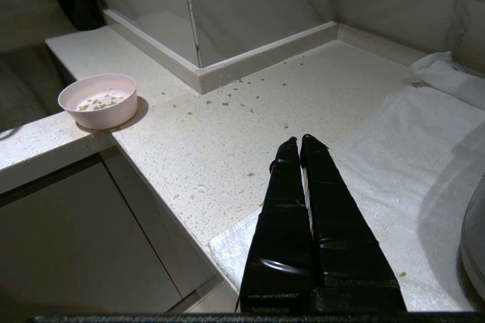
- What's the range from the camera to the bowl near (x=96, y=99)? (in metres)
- Somewhere near 0.51 metres.
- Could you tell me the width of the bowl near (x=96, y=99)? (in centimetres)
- About 11 centimetres.
